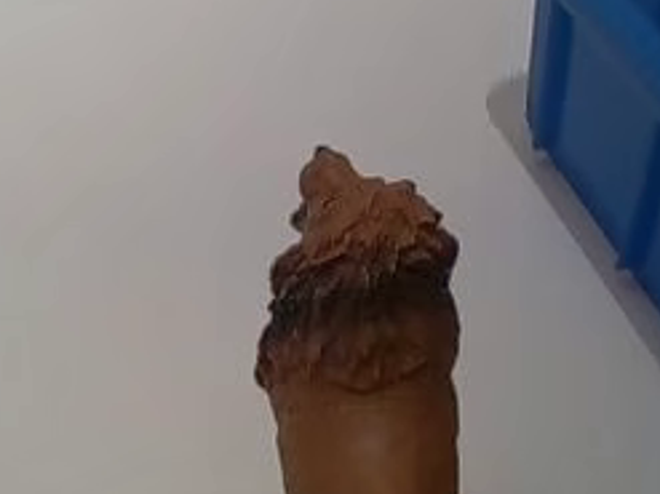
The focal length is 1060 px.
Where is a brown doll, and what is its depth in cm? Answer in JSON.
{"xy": [362, 335], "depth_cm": 16.3}
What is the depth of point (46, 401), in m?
0.245
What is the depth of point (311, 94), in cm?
31.5
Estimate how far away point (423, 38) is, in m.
0.331
